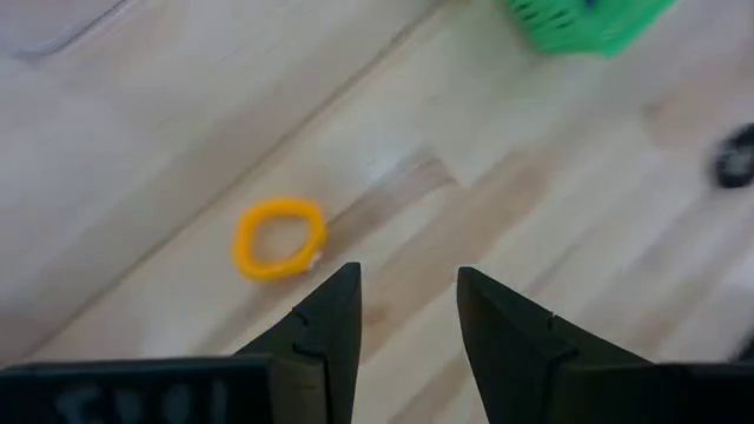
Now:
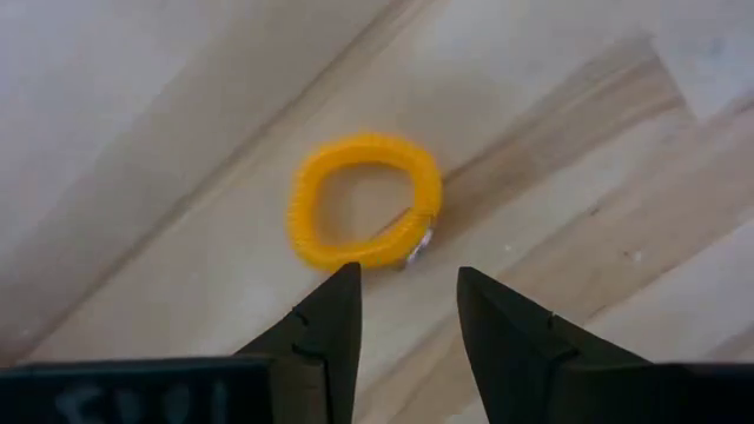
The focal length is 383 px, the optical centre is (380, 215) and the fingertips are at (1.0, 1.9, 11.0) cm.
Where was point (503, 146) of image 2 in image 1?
[360, 204]
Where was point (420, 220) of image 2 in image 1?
[315, 246]
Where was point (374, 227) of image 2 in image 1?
[286, 253]
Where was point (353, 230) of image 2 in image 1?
[273, 255]
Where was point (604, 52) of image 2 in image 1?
[410, 152]
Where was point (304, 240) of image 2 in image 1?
[244, 262]
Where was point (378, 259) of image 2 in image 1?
[290, 270]
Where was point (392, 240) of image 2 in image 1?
[298, 258]
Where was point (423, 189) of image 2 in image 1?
[317, 227]
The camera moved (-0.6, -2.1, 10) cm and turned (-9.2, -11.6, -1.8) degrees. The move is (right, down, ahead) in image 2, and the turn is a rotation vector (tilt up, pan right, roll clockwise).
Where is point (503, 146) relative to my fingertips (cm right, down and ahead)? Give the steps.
In image 1: (360, 204)
Lens distortion: small
Without the rotation = (360, 204) rotated by (9.2, 11.6, 1.8) degrees = (440, 142)
Parallax in x = 440 − 503 = -63 px
Pixels from centre = 440 − 380 = 60 px
Depth = (focal length × move right − pixels from centre × move ahead) / parallax = (383 × (-0.6) − 60 × 10) / (-63) = (-229.8 − 600) / (-63) = -829.8 / (-63) = 13.2 cm
Right of the camera = (x − centre x) × depth / focal length = (503 − 380) × 13.2 / 383 = 4.2 cm
Down from the camera = (y − centre y) × depth / focal length = (146 − 215) × 13.2 / 383 = -2.4 cm
From the fingertips = (right, down, depth) − fingertips = (4.2, -2.4, 13.2) − (1.0, 1.9, 11.0) = (3.2, -4.3, 2.2) cm
Between the fingers? no
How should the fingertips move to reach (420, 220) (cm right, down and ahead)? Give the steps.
In image 1: (315, 246)
Lens distortion: small
Without the rotation = (315, 246) rotated by (9.2, 11.6, 1.8) degrees = (393, 183)
Parallax in y = 183 − 220 = -37 px
Pixels from centre = 183 − 215 = -32 px
Depth = (focal length × move down − pixels from centre × move ahead) / parallax = (383 × (-2.1) − (-32) × 10) / (-37) = (-804.3 − (-320)) / (-37) = -484.3 / (-37) = 13.1 cm
Right of the camera = (x − centre x) × depth / focal length = (420 − 380) × 13.1 / 383 = 1.4 cm
Down from the camera = (y − centre y) × depth / focal length = (220 − 215) × 13.1 / 383 = 0.2 cm
From the fingertips = (right, down, depth) − fingertips = (1.4, 0.2, 13.1) − (1.0, 1.9, 11.0) = (0.4, -1.7, 2.1) cm
Between the fingers? no
